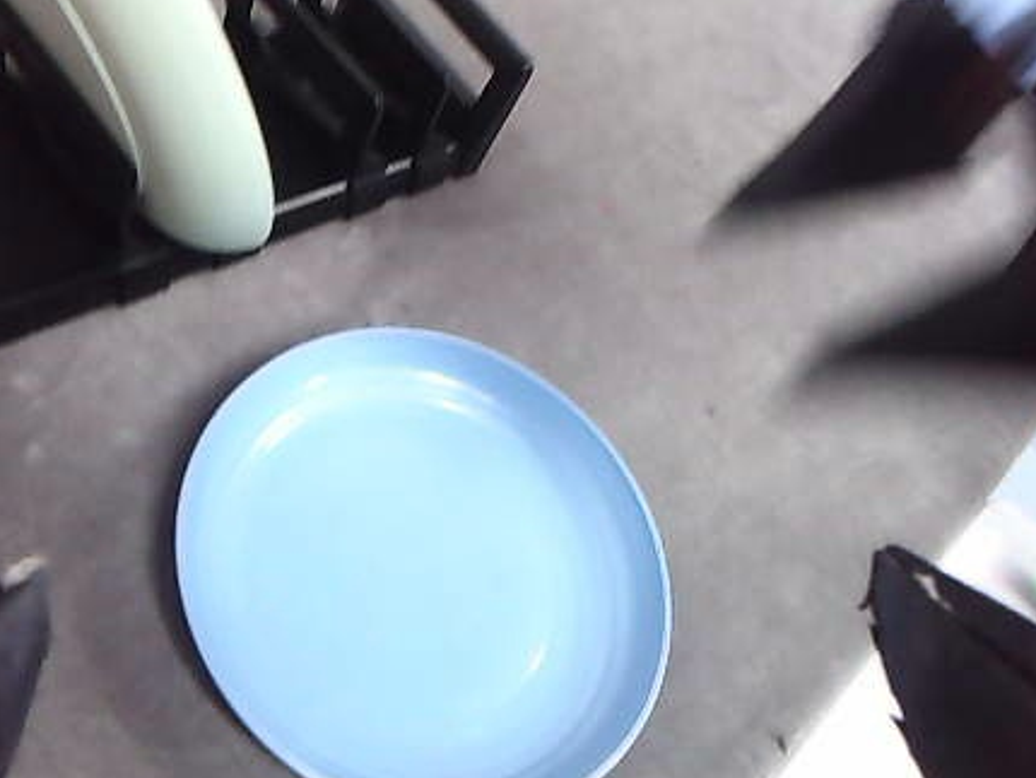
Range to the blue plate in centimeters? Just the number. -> 43.7
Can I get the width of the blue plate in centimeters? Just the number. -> 19.6
